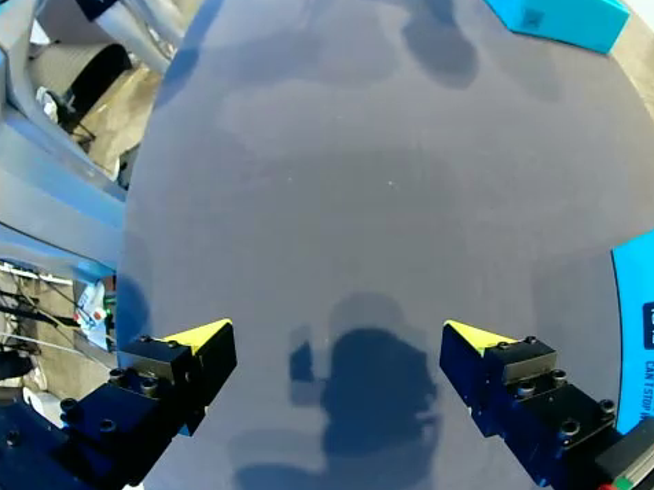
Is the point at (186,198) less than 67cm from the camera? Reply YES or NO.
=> YES
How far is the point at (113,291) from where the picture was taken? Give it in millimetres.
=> 795
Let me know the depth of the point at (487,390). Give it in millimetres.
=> 68
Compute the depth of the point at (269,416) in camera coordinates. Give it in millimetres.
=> 254
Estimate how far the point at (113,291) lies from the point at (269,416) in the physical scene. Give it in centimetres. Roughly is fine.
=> 87
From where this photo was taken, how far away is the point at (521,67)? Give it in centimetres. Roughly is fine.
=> 31
